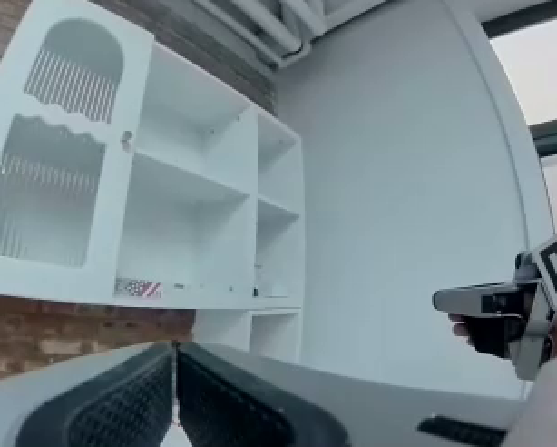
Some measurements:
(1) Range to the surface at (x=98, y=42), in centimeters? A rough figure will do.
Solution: roughly 43 cm
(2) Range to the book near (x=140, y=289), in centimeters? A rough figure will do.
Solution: roughly 55 cm
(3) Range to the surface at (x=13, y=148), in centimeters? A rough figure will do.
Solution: roughly 29 cm
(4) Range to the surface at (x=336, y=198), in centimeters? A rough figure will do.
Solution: roughly 136 cm
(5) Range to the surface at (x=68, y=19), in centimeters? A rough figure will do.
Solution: roughly 37 cm
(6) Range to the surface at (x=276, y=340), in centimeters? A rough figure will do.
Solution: roughly 98 cm
